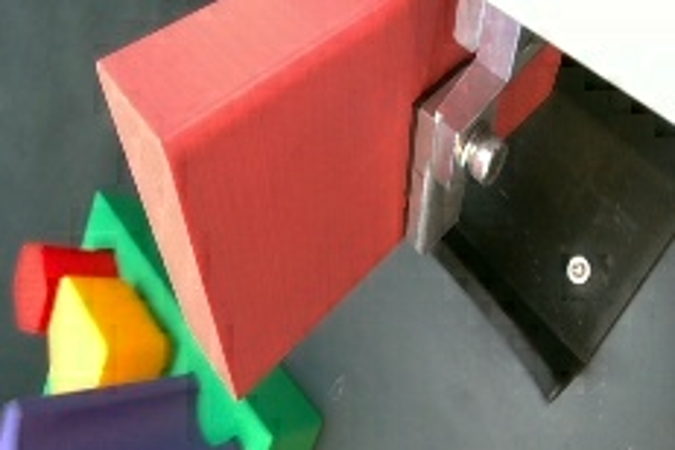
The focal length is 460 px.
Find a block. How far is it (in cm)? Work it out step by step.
Pixel: (103, 334)
Endpoints: (48, 334), (165, 334)
Span in pixels = 165 - 48 = 117 px
Actual span: about 7.4 cm
Distance = focal length * actual span / span in pixels = 460 * 7.4 / 117 = 29.1 cm
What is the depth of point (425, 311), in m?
0.265
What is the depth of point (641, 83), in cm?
6.6
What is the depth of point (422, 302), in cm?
26.6
